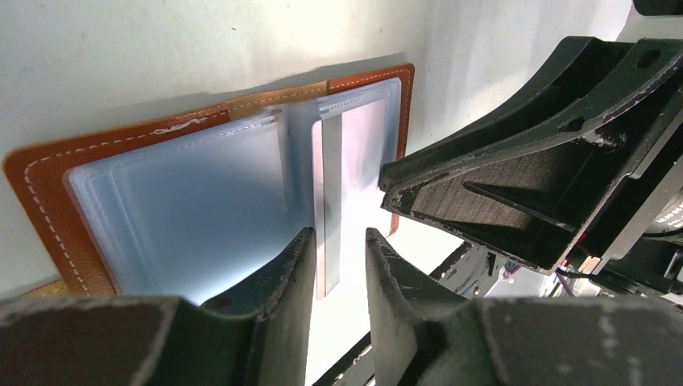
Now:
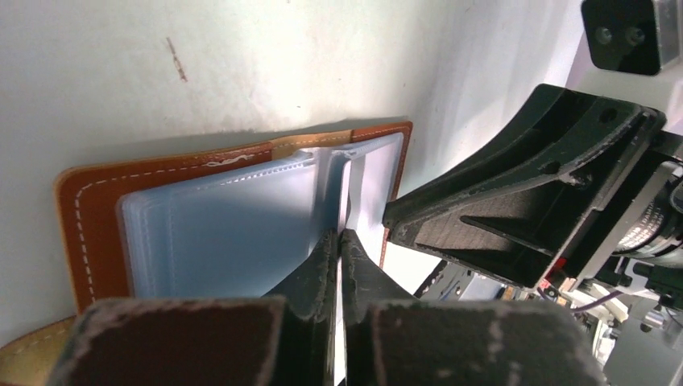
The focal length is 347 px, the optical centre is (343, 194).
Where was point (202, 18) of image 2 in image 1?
out of view
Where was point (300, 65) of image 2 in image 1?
out of view
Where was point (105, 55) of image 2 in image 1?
out of view
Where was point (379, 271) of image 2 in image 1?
on the gripper
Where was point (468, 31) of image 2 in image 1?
out of view
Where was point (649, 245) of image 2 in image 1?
out of view
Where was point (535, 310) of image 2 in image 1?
on the gripper
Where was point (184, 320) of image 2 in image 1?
on the gripper
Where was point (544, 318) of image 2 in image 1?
on the gripper
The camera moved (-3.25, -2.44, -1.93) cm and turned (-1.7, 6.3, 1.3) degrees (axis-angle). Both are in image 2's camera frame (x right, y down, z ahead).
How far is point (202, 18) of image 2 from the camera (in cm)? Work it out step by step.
In image 1: out of view, so can't triangulate
Estimated depth ≈ 8.7 cm
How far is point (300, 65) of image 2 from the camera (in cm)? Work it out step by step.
In image 1: out of view, so can't triangulate
Estimated depth ≈ 11.7 cm
